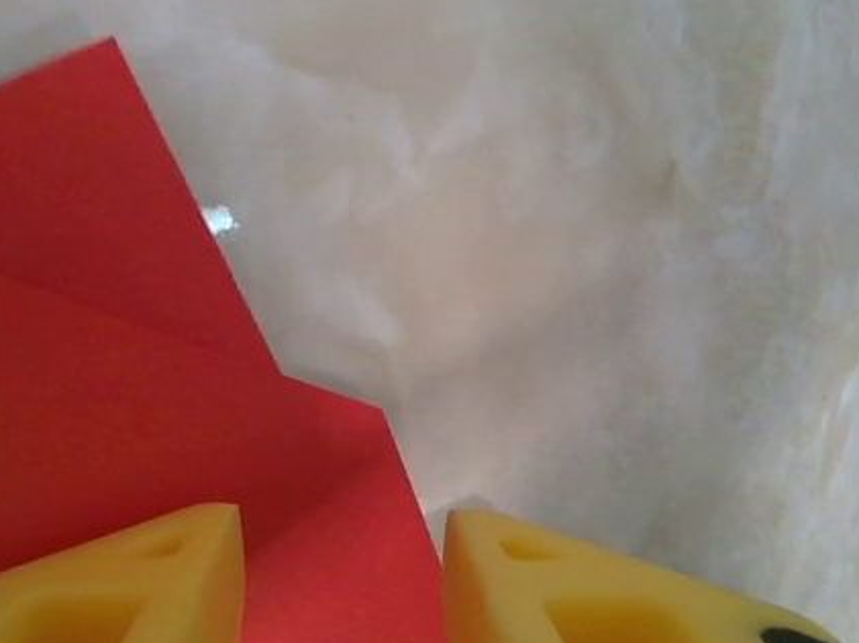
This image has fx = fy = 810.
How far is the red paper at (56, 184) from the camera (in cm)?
8.6
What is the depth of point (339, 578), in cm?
10.7
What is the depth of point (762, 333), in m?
0.193
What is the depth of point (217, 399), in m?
0.096
